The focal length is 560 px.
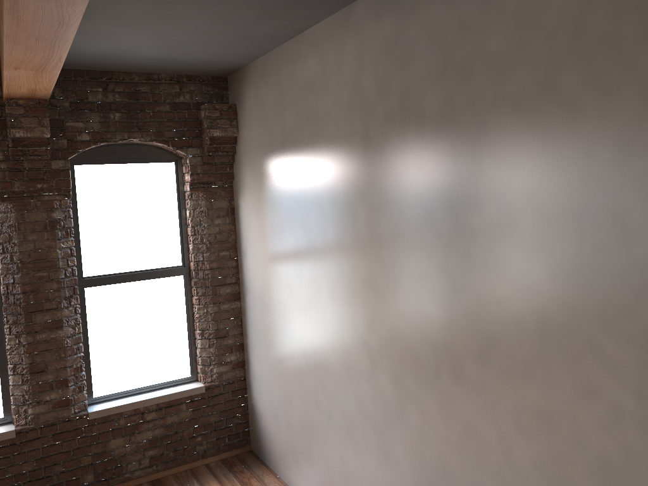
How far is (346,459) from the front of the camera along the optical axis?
3642mm

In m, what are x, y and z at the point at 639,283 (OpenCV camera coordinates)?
(1.05, 0.22, 1.86)

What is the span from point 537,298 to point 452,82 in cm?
102

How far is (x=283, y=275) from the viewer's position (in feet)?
14.0

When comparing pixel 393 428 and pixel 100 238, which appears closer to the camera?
pixel 393 428

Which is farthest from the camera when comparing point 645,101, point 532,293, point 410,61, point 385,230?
point 385,230

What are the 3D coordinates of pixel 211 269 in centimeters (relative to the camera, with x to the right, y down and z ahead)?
(-99, 47, 495)

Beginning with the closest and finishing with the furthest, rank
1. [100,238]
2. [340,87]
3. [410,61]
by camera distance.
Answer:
[410,61]
[340,87]
[100,238]

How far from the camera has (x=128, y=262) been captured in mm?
4793

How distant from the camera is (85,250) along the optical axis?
15.1 ft

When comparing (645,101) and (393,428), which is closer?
(645,101)

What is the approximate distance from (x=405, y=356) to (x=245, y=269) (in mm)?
2262

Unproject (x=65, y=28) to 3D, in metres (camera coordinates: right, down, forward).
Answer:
(-1.15, -0.84, 2.49)

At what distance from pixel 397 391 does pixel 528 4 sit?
2.05 metres

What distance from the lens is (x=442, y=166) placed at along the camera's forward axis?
2.64 metres

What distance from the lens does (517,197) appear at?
2269 millimetres

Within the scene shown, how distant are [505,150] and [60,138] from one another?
11.3 ft

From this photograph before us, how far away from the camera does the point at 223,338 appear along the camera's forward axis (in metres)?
5.02

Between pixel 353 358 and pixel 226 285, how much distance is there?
6.25ft

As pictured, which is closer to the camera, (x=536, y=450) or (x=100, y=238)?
(x=536, y=450)

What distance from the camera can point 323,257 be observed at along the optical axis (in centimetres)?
370

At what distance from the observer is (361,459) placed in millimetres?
3484

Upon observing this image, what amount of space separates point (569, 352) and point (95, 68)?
388cm
